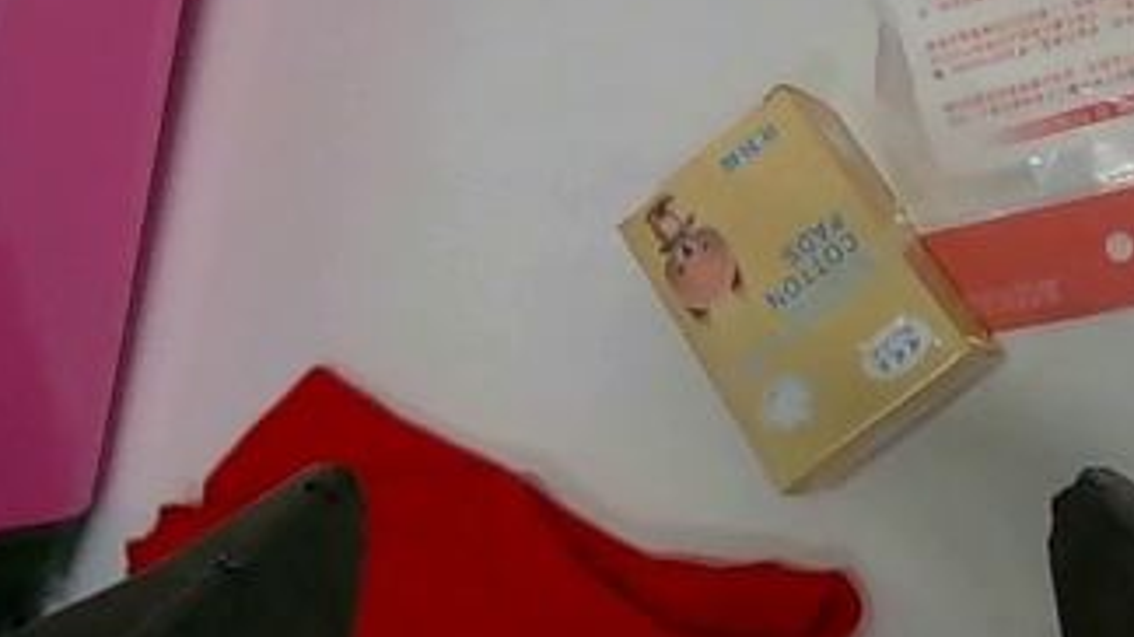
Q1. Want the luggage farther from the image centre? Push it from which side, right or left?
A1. Right.

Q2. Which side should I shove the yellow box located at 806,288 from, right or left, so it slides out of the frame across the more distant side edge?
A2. Right.

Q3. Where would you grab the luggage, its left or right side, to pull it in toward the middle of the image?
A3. Right.

